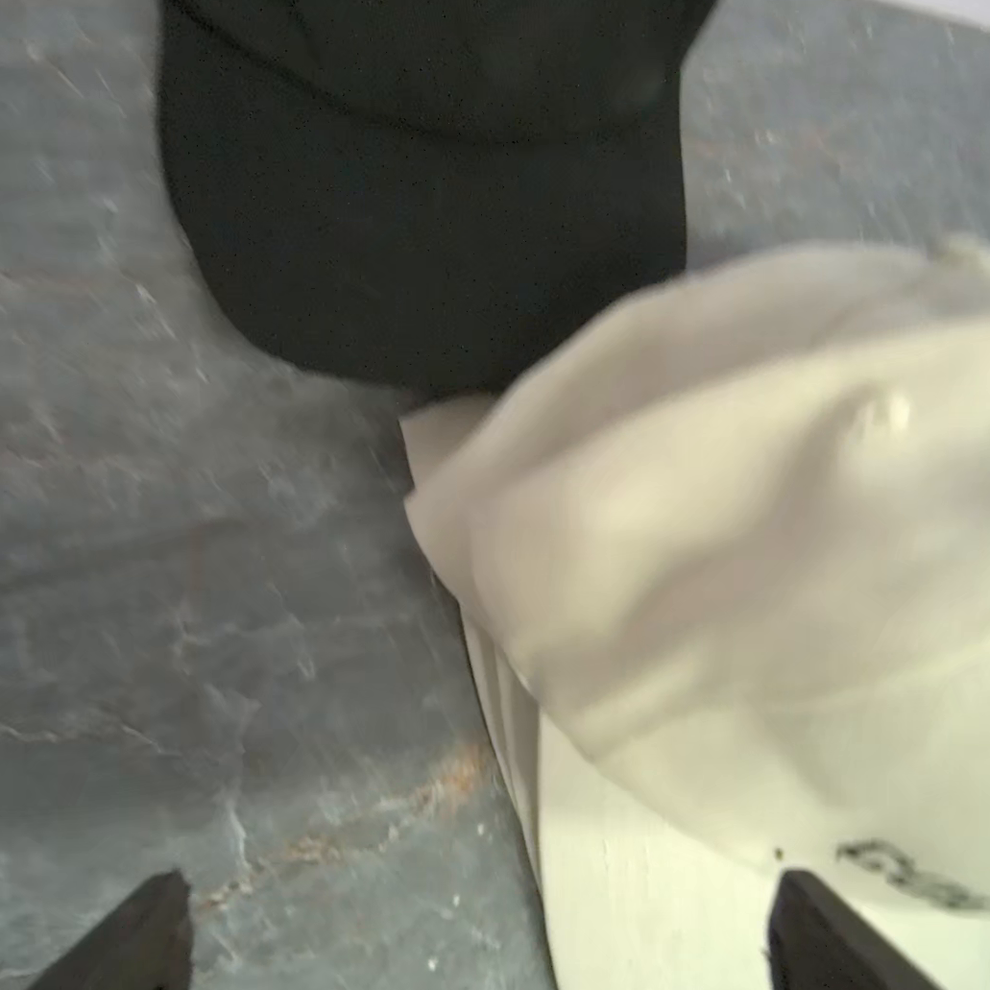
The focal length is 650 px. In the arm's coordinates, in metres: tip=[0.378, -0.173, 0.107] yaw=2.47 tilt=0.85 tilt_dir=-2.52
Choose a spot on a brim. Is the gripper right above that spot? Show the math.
Brim: at (409, 257)
Going straight down, the gripper lands at: (367, 854)
Gap right in the image ≈ 0.000 m
Gap up in the image ≈ 0.159 m
Image right, in the arm's axes = (cos(yaw), sin(yaw)) = (cos(2.47), sin(2.47)) = (-0.783, 0.622)
Image up, in the arm's axes = (-sin(yaw), cos(yaw)) = (-0.622, -0.783)
Move = gap right * image right + gap up * image up = 0.000 * (-0.783, 0.622) + 0.159 * (-0.622, -0.783) = (-0.099, -0.124) m
Goal = tip + move = (0.378, -0.173) + (-0.099, -0.124) = (0.279, -0.297) m
Distance to move = sqrt((-0.099)^2 + (-0.124)^2) = 0.159 m
Lined up (within 0.02 m)? 0.159 >= 0.02, so no
